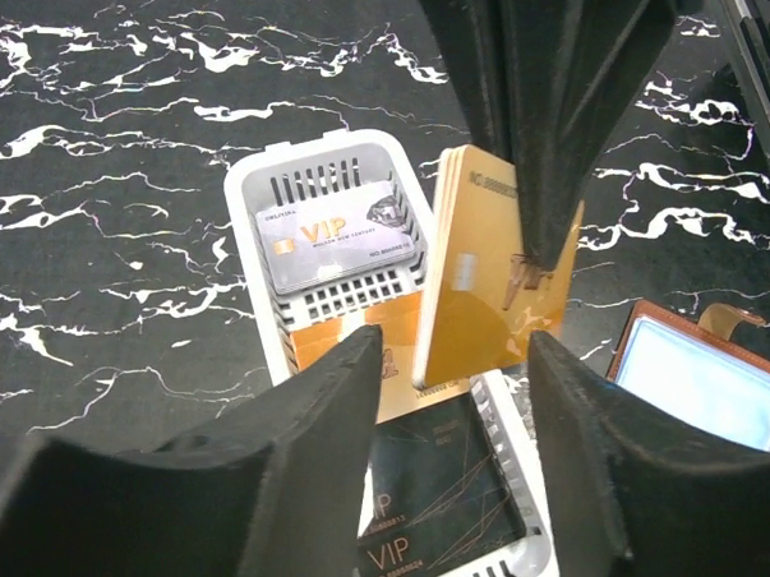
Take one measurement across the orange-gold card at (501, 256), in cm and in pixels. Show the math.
Physical size ≈ 5.2 cm
Opposite edges: (488, 368), (513, 166)
Size in pixels = √((513 - 488)² + (368 - 166)²) = 204 px
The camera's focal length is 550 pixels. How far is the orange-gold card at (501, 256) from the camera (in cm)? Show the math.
Depth = focal length × physical size / size in pixels = 550 × 5.2 / 204 = 14.0 cm
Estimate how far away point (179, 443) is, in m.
0.075
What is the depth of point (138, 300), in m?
0.320
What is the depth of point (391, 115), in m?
0.402
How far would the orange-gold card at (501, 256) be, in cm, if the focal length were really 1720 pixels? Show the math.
Depth = focal length × physical size / size in pixels = 1720 × 5.2 / 204 = 43.8 cm
